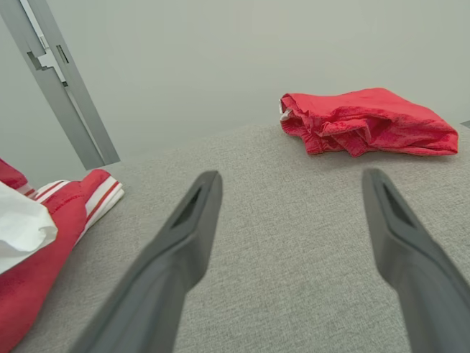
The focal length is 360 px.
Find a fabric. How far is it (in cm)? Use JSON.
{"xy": [360, 121], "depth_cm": 33.6}
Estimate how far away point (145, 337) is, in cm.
6.3
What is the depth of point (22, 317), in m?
0.23
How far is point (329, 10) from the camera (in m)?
0.76
